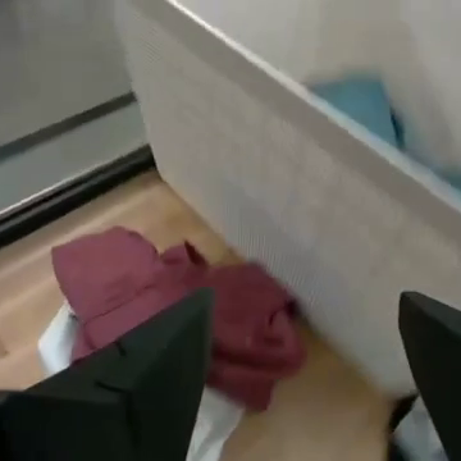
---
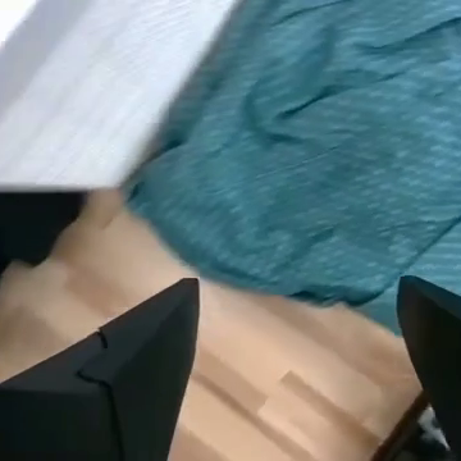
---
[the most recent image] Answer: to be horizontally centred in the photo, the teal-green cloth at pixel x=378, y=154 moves left.
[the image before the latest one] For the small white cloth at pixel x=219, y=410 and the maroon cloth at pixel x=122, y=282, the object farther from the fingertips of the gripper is the maroon cloth.
